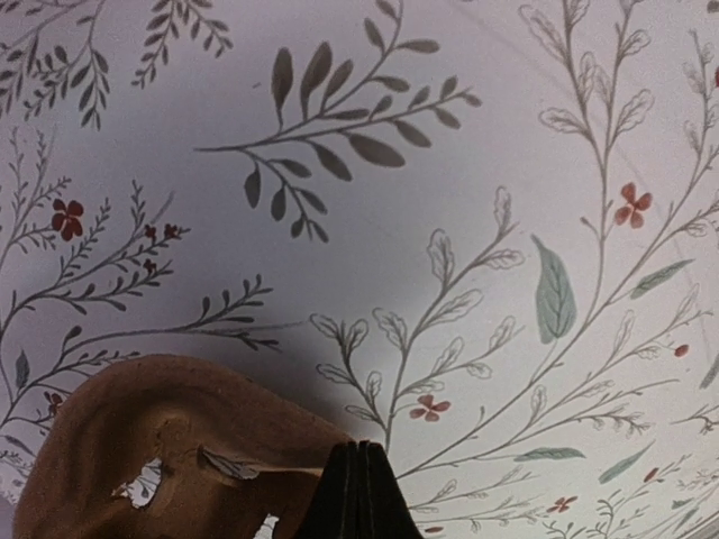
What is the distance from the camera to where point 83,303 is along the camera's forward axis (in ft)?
0.341

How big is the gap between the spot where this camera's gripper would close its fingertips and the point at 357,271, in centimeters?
5.0

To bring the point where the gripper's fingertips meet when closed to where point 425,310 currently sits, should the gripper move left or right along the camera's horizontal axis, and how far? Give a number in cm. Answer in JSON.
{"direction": "right", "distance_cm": 1.8}

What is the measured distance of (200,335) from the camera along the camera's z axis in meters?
0.106

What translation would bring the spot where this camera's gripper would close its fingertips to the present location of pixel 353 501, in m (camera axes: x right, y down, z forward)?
(-0.001, -0.003, -0.025)

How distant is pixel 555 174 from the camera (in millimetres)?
87

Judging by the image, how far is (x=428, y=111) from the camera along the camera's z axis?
0.272 ft

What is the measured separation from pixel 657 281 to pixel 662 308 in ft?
0.039

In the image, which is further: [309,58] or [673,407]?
[673,407]

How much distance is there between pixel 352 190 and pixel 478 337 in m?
0.054

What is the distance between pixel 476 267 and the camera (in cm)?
9.7

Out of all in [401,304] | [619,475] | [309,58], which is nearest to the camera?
[309,58]

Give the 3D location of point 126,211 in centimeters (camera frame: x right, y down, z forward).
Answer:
(-6.4, -1.5, 9.3)

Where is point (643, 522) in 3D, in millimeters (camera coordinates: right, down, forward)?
(181, 163, 155)

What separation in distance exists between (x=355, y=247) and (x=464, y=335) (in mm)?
40

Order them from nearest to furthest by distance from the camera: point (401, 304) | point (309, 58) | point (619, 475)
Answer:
1. point (309, 58)
2. point (401, 304)
3. point (619, 475)

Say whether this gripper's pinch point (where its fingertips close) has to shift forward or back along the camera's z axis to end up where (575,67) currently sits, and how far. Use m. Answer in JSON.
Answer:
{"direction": "back", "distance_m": 0.017}

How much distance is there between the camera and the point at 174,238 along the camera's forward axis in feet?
0.313

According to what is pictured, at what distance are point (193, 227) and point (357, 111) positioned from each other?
0.051 metres

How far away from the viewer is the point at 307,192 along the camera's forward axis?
0.297ft

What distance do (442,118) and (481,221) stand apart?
27mm

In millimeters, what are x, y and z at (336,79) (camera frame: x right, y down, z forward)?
(-5, -42, 81)

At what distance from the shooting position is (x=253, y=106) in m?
0.083

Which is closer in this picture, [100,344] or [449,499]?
[100,344]

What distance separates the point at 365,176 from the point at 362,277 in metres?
0.026

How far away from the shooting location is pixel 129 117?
8.4cm
